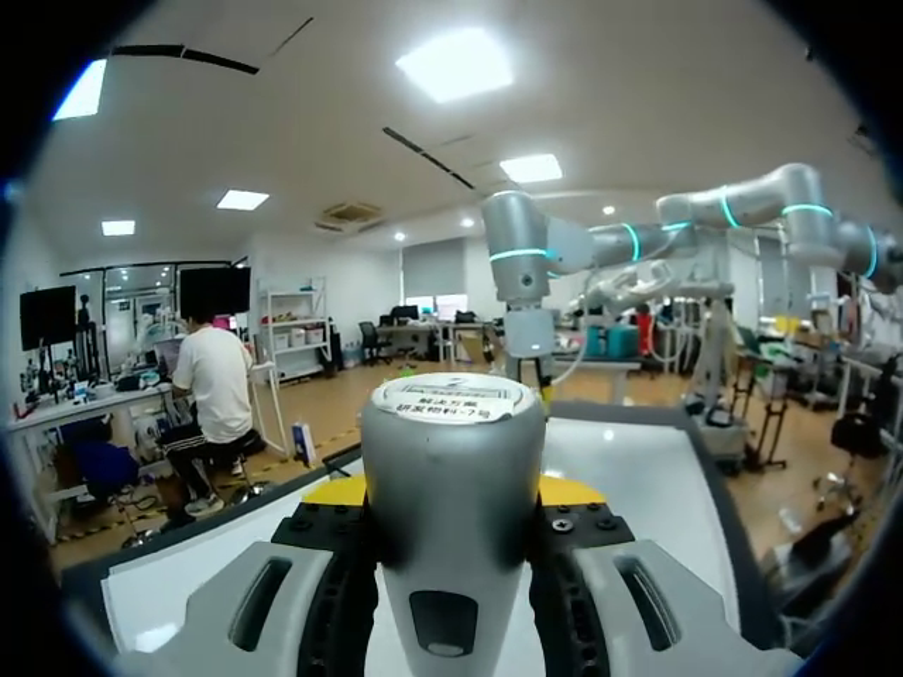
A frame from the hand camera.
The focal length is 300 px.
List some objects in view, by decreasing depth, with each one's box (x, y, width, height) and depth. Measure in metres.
1. black monitor: [391, 305, 28, 15]; 5.770 m
2. white desk: [377, 323, 67, 38]; 5.746 m
3. black office chair: [358, 322, 34, 43]; 5.733 m
4. white desk: [248, 361, 43, 96]; 1.754 m
5. white desk: [553, 357, 89, 49]; 1.415 m
6. black stool: [220, 429, 54, 76]; 1.302 m

